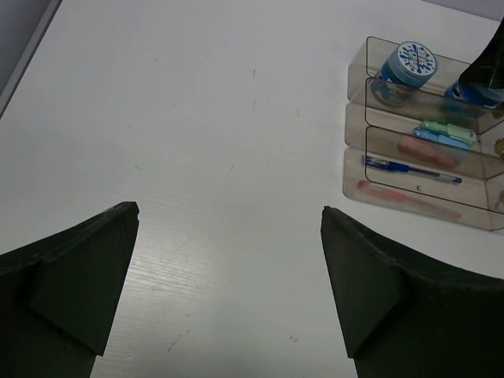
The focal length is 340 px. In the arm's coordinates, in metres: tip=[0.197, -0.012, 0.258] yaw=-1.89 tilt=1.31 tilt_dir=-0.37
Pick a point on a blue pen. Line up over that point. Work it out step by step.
Blue pen: pixel (377, 163)
Going straight down, the gripper lands at: (193, 280)
Offset right in the picture ≈ 0.242 m
Offset up in the picture ≈ 0.162 m
Picture right, in the arm's axes = (cos(yaw), sin(yaw)) = (cos(-1.89), sin(-1.89)) = (-0.314, -0.949)
Picture up, in the arm's axes = (-sin(yaw), cos(yaw)) = (0.949, -0.314)
Move = offset right · picture right + offset up · picture up = 0.242 · (-0.314, -0.949) + 0.162 · (0.949, -0.314) = (0.078, -0.281) m
New position = tip + move = (0.197, -0.012) + (0.078, -0.281) = (0.275, -0.293) m
Distance to move = √(0.078² + (-0.281)²) = 0.292 m
Lined up already (within 0.02 m)? 0.292 ≥ 0.02, so no
